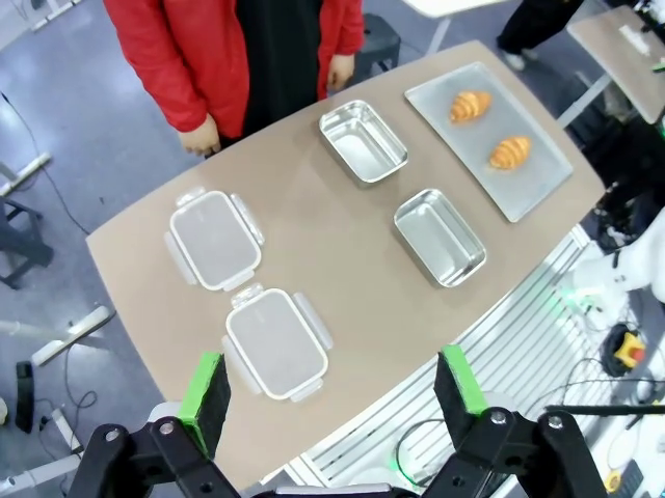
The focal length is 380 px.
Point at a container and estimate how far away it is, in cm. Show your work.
Position in the image: (277, 339)
Opposite edges: (266, 393), (288, 295)
Apparent size = √((288 - 266)² + (393 - 295)²) = 100 px
Physical size ≈ 18.6 cm
Distance = focal length × physical size / apparent size = 380 × 18.6 / 100 = 70.7 cm
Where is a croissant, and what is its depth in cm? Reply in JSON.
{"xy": [470, 104], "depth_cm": 82.5}
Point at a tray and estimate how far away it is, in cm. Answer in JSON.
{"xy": [517, 191], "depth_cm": 81.9}
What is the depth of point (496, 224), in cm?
78.8
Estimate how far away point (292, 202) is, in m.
0.747
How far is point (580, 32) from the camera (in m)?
1.284
